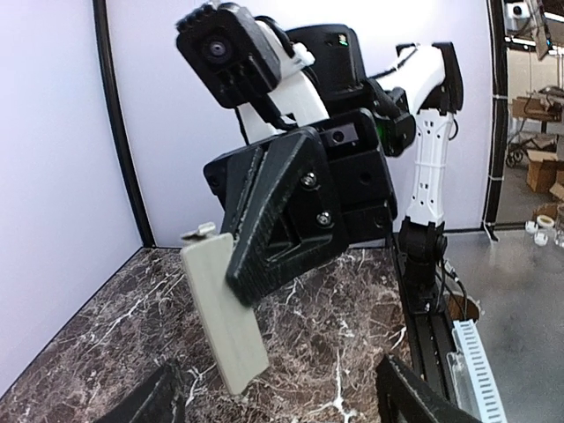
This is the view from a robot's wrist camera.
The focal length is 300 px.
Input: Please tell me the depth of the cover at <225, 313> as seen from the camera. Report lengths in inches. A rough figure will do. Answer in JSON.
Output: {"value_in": 4}
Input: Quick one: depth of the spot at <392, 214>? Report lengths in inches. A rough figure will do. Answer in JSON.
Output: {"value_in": 6}
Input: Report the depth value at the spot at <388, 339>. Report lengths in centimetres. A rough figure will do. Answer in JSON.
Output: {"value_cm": 45}
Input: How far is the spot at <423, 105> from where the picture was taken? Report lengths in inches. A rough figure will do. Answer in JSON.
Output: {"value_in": 17}
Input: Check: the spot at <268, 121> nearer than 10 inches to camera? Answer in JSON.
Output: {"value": true}
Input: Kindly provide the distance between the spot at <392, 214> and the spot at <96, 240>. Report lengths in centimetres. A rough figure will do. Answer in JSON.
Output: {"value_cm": 78}
